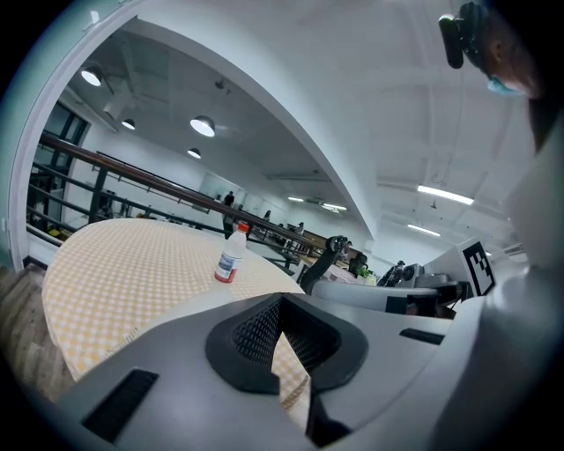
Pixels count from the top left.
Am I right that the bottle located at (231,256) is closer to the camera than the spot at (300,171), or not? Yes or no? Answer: yes
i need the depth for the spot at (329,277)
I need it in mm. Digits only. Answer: 1456
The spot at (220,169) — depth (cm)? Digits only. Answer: 513.8
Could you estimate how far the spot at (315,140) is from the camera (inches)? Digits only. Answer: 59.1
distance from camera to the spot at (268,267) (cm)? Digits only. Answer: 80.0
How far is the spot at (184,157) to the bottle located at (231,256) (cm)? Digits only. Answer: 618.3
